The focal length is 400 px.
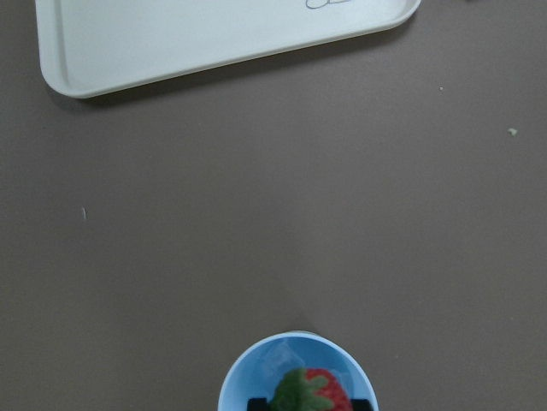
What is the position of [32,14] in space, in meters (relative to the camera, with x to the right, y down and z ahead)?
(-0.209, -0.164, 0.339)

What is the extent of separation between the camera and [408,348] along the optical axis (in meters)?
0.266

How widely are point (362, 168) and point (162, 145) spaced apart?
153 mm

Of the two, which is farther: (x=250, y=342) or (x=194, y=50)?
(x=194, y=50)

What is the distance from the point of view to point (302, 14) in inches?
12.35

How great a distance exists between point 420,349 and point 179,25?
12.00 inches

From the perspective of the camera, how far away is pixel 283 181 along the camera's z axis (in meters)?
0.293

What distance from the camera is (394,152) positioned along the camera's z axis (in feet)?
0.951

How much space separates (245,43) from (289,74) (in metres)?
0.044

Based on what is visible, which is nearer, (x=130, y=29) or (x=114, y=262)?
(x=114, y=262)

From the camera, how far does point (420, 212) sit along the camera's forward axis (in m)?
0.281

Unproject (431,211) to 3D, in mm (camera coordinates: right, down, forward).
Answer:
(111, 5, 280)

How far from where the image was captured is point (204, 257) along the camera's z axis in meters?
0.289

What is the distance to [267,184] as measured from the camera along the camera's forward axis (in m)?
0.294

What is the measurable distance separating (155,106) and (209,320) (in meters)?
0.170

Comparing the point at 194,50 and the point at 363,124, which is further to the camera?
the point at 194,50

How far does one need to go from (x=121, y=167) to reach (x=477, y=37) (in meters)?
0.290

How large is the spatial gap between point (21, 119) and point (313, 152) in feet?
0.782

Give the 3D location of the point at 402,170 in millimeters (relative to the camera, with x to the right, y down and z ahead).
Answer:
(93, -24, 287)

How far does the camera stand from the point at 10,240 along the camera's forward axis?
304 millimetres

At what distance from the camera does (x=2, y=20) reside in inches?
13.39
